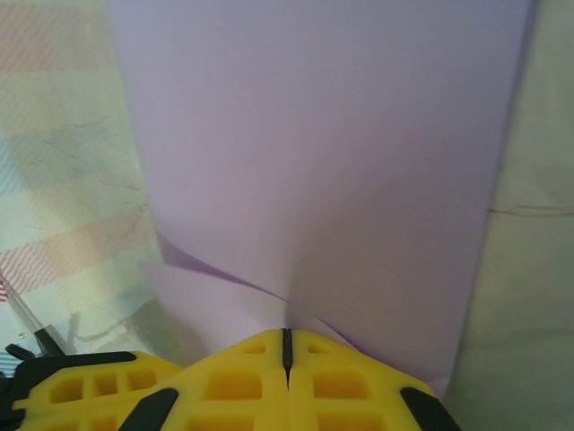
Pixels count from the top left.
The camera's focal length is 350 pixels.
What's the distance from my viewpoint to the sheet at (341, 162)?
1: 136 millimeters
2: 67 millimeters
2: 67 millimeters
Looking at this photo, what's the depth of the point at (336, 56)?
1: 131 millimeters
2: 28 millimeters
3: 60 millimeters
3: 60 millimeters
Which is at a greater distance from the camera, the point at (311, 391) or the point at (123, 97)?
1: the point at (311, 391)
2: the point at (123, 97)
2: the point at (123, 97)
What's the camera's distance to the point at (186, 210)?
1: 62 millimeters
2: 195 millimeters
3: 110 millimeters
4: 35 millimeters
3: 110 millimeters
